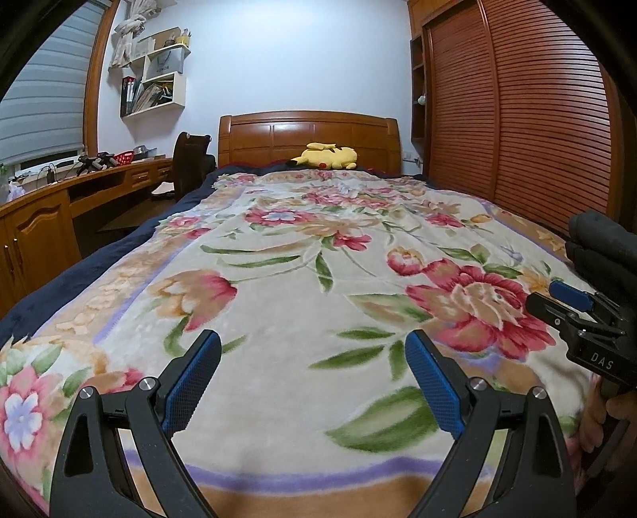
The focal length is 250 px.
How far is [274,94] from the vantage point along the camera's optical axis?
149.0 centimetres

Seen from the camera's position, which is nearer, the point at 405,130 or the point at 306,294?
the point at 306,294

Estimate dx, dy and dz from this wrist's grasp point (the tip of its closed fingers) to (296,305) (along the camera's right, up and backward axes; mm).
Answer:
(-21, -11, -169)

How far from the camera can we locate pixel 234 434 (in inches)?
5.60

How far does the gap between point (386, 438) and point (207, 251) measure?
425 millimetres

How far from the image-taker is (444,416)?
0.07 meters

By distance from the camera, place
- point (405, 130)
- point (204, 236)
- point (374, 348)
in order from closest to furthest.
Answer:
point (374, 348) → point (204, 236) → point (405, 130)

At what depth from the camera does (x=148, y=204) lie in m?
1.17

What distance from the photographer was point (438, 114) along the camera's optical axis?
123.6 cm

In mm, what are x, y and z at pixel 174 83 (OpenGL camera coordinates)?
(-1004, 1326, -1176)

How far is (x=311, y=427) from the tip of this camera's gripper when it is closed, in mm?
83

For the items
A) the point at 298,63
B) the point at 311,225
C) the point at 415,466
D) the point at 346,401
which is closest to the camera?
the point at 415,466

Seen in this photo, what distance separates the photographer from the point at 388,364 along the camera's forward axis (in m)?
0.21

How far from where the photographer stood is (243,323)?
0.862ft

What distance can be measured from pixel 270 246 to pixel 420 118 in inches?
71.08

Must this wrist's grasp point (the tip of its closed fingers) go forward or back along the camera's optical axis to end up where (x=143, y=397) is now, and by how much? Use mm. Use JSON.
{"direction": "back", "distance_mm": 71}

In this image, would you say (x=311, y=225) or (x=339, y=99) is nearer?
(x=311, y=225)

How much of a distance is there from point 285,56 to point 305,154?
90.0 cm

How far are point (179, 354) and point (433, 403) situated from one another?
0.749 ft

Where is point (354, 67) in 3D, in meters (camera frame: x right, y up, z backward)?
(0.318, 1.574, -1.441)

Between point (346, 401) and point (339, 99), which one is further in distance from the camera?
point (339, 99)

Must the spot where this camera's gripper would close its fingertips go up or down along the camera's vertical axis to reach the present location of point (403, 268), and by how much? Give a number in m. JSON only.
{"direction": "up", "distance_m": 0.035}

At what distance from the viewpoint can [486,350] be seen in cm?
21.3

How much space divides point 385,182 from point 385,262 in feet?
3.55

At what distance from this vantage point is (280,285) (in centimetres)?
34.1

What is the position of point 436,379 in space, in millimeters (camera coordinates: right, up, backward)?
(46, -41, -77)

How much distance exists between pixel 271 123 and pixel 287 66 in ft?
1.69
